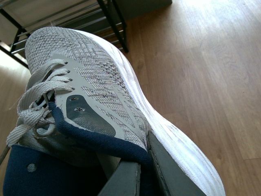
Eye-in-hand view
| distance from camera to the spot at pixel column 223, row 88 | 572 mm |
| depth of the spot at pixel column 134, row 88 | 154 mm |
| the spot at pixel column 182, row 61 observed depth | 668 mm |
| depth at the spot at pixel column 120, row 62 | 160 mm |
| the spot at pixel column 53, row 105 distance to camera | 99 mm |
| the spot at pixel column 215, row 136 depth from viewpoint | 520 mm |
